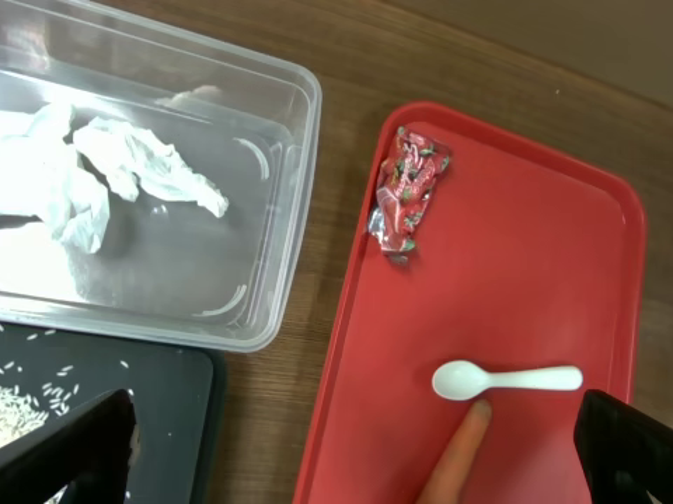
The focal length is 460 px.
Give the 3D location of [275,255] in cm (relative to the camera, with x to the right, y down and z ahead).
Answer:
(-4.8, 0.3, 37.0)

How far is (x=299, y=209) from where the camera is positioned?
0.923 ft

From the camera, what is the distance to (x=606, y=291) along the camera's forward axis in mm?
447

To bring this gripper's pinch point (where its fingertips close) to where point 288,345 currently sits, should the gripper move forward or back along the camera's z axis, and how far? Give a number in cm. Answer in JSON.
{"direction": "forward", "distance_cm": 27.2}

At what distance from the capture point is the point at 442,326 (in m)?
0.398

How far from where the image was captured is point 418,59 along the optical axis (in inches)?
17.25

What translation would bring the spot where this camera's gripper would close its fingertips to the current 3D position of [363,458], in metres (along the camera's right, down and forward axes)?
(0.018, 0.133, 0.270)

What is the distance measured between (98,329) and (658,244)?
0.534 metres

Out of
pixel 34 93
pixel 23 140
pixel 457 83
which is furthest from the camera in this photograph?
pixel 457 83

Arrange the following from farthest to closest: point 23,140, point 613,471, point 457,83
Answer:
point 457,83, point 23,140, point 613,471

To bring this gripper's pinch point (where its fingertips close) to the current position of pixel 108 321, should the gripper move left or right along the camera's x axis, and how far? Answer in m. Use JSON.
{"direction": "left", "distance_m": 0.146}

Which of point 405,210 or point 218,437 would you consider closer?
point 218,437

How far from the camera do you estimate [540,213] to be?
0.443 m

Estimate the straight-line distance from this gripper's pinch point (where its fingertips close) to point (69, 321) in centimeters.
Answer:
24.7

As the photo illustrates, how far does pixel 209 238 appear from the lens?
36.1cm

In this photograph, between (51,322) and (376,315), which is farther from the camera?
(376,315)

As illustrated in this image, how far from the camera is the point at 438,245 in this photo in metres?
0.410

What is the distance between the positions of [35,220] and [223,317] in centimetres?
14.9

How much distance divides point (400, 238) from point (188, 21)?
0.257 m

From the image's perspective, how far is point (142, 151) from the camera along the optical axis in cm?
33.3

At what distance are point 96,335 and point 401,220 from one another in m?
0.250

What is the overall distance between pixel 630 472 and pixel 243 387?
12.26 inches

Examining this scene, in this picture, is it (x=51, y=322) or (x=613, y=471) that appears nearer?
(x=613, y=471)

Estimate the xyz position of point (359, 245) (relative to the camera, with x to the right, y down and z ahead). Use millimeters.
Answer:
(20, -5, 389)

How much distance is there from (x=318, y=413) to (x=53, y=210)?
239mm

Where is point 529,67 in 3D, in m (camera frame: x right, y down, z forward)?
(0.204, -0.195, 0.469)

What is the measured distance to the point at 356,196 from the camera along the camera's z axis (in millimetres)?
401
